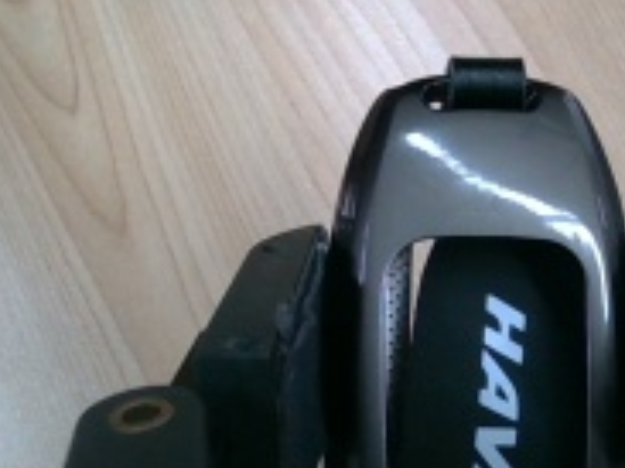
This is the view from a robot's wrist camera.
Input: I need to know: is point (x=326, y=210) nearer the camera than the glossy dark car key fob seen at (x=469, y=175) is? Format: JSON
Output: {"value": false}
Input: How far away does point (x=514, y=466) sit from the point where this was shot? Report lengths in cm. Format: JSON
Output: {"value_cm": 8.0}
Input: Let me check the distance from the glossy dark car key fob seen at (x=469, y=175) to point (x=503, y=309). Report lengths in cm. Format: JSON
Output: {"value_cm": 1.5}
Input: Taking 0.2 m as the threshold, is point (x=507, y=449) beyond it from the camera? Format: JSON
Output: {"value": false}
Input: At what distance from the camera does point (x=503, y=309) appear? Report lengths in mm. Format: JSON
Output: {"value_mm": 80}
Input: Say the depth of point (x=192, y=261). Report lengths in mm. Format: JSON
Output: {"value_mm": 212}
